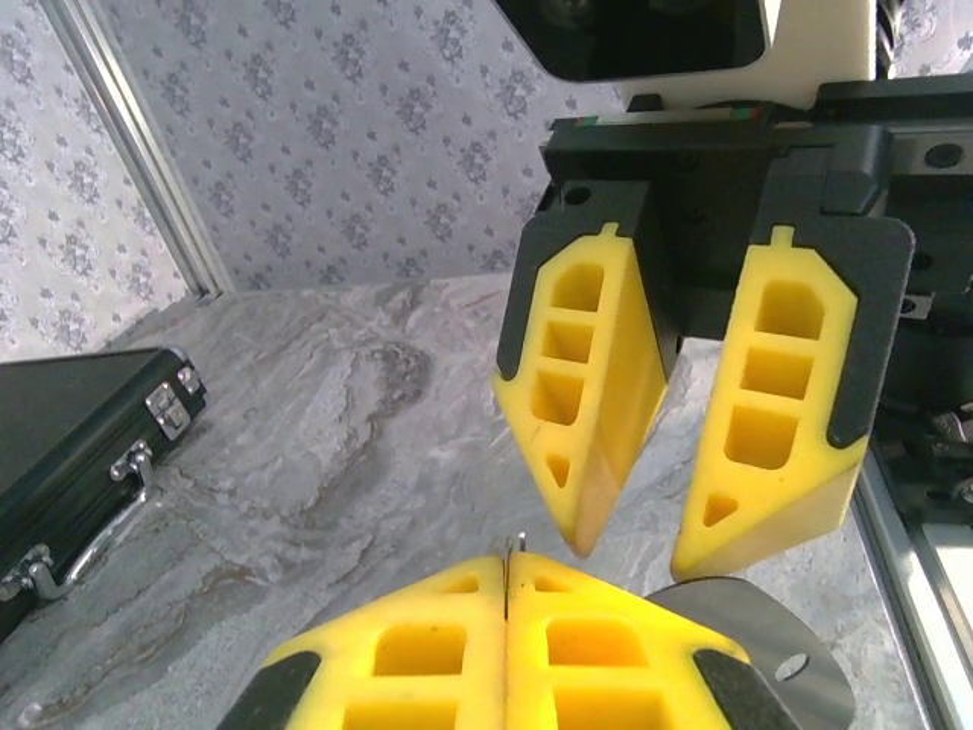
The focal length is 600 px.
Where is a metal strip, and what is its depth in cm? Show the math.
Position in the image: (79, 23)
Endpoints: (120, 153), (157, 134)
Apparent size = √((157 − 120)² + (153 − 134)²) = 42 px
Actual size ≈ 5.0 cm
Distance = focal length × actual size / apparent size = 600 × 5.0 / 42 = 71.4 cm
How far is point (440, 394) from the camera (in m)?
0.478
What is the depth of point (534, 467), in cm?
12.0
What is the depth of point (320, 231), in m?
0.769
